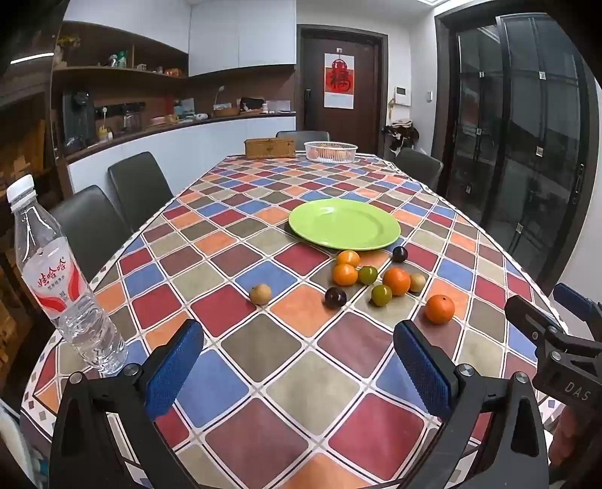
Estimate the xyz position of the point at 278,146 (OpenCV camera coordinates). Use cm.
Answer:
(-9.9, -54.2, 105.3)

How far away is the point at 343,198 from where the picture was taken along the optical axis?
0.60 m

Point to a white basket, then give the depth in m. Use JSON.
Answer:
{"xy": [330, 151], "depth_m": 0.966}

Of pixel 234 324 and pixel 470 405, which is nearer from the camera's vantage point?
pixel 470 405

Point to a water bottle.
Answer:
(57,278)

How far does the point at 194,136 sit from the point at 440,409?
2152mm

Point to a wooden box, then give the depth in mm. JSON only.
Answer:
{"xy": [269, 148], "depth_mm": 1052}

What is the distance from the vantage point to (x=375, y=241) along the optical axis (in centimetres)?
39.0

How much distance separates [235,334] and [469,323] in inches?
12.03

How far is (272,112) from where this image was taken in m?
1.93

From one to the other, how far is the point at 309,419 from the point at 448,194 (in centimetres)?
223.7

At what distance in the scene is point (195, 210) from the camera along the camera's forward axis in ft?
1.80

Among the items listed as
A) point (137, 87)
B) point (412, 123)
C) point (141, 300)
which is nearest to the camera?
point (141, 300)

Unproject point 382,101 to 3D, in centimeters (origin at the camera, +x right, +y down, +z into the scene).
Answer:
(90.0, -165.2, 196.6)

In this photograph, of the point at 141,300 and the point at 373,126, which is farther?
the point at 373,126

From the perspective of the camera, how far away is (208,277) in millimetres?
329

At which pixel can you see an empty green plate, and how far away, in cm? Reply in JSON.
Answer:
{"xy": [344, 224], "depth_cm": 46.0}

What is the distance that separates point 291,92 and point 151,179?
168.1 cm

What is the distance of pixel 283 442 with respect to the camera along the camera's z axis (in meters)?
0.15

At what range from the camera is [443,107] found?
4.664ft

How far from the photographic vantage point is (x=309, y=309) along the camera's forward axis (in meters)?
0.28
